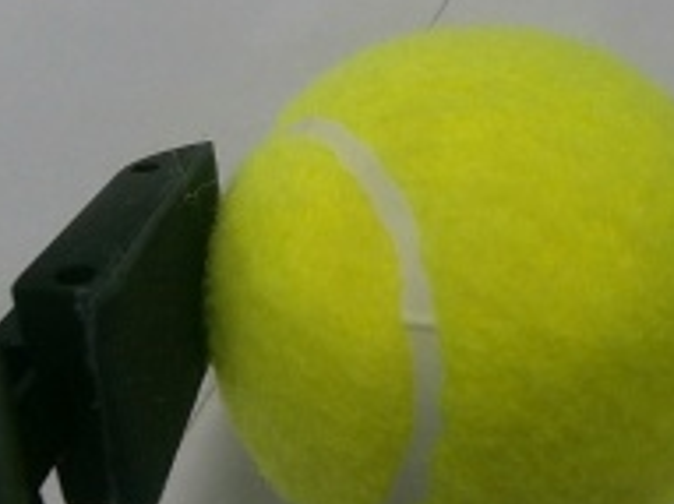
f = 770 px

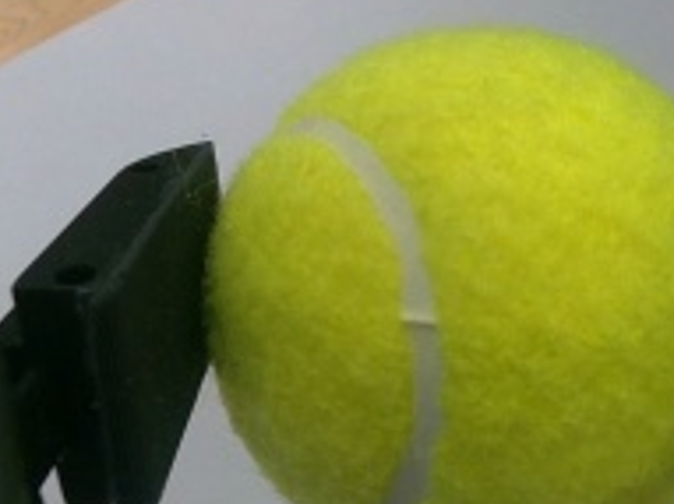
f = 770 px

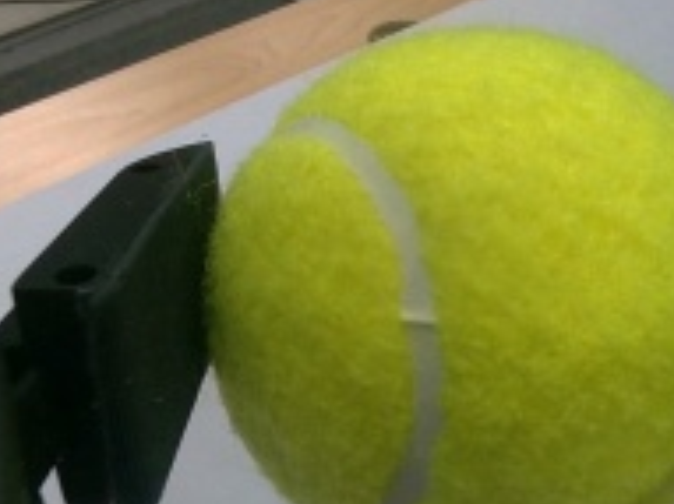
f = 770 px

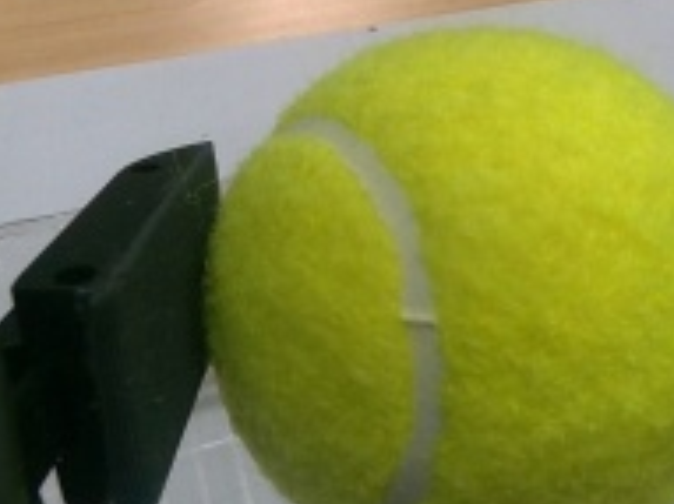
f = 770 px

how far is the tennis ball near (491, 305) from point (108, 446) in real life approx. 4.2 cm
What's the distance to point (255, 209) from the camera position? approx. 9.4 cm
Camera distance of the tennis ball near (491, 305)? approx. 7.8 cm
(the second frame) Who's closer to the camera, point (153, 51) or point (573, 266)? point (573, 266)
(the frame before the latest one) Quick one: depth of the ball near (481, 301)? approx. 7.8 cm
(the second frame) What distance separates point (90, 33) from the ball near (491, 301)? approx. 37.2 cm
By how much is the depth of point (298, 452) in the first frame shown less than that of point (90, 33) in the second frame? 31.8 cm
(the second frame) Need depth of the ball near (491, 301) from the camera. approx. 7.8 cm
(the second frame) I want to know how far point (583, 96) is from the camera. approx. 8.6 cm
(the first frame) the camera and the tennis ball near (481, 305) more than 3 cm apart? yes
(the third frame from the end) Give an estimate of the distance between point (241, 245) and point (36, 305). approx. 2.5 cm
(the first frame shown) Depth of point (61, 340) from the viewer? approx. 7.7 cm
